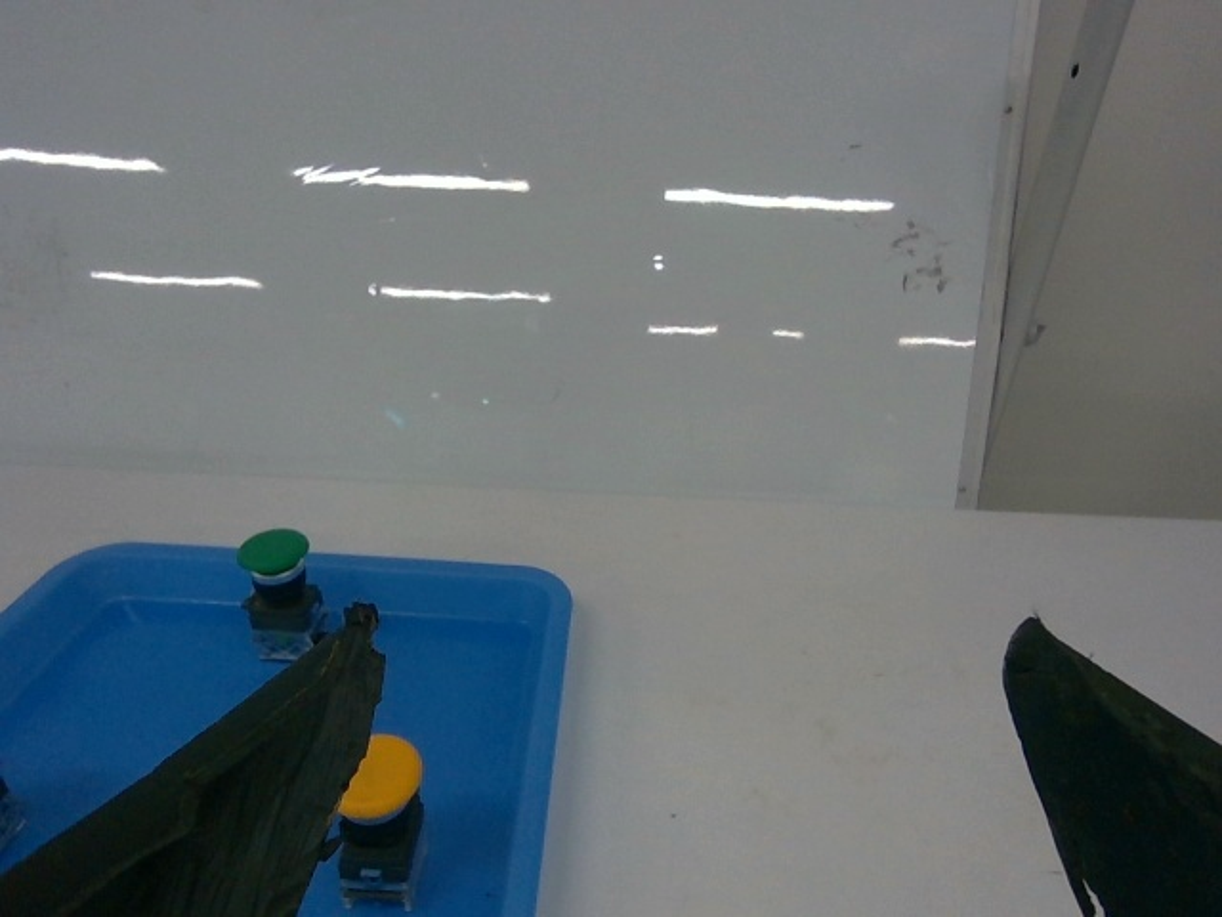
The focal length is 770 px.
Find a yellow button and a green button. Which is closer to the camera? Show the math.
Yellow button: at (379, 774), depth ≈ 30.4 cm
Green button: at (273, 554), depth ≈ 42.1 cm
Comparison: 30.4 < 42.1
Answer: yellow button
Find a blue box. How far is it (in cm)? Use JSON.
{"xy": [545, 726], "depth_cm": 38.8}
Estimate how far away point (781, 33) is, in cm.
58.4
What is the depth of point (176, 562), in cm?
48.9
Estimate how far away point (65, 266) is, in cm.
62.7
